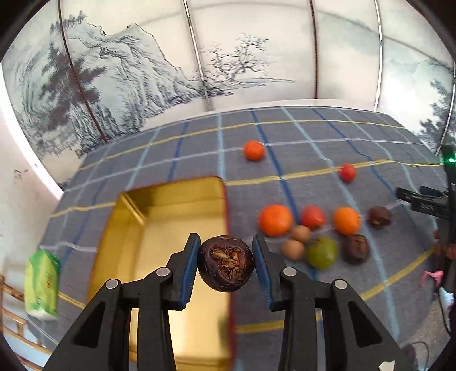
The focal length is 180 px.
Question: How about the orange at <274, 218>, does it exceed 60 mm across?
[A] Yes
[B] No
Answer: [B] No

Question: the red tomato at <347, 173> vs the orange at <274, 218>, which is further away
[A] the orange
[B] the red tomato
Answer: [B] the red tomato

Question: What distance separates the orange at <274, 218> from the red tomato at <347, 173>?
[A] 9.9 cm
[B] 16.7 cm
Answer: [B] 16.7 cm

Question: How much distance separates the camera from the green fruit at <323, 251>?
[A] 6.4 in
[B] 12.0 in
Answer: [A] 6.4 in

